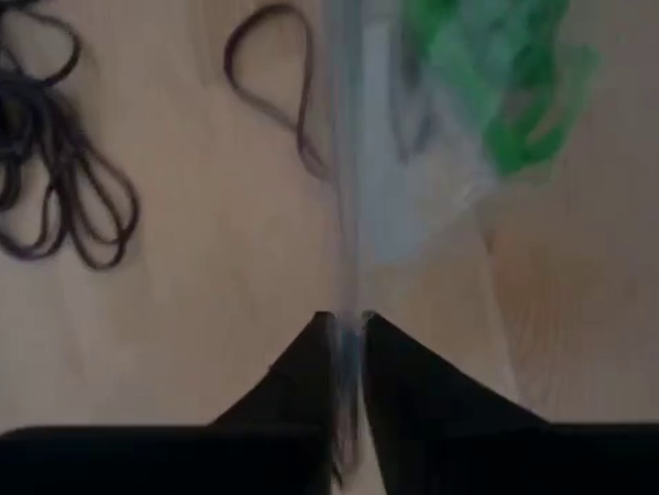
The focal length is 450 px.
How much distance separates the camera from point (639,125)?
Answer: About 14.1 centimeters.
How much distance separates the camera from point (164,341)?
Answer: About 18.1 centimeters.
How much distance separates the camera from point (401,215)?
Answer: About 15.7 centimeters.
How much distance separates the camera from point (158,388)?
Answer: About 18.3 centimeters.
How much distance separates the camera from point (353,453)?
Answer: About 16.4 centimeters.
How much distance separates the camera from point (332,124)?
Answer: About 16.0 centimeters.
